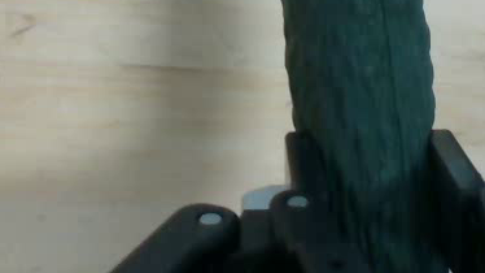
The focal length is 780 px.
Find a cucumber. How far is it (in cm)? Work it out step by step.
Location: (361, 70)
Edge pixels: (287, 41), (428, 30)
Span in pixels = sqrt((428 - 287)^2 + (41 - 30)^2) = 141 px
True span: about 3.5 cm
Depth = focal length * true span / span in pixels = 780 * 3.5 / 141 = 19.4 cm
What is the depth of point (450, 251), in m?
0.170
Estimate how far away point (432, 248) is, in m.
0.181
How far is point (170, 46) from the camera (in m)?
0.284
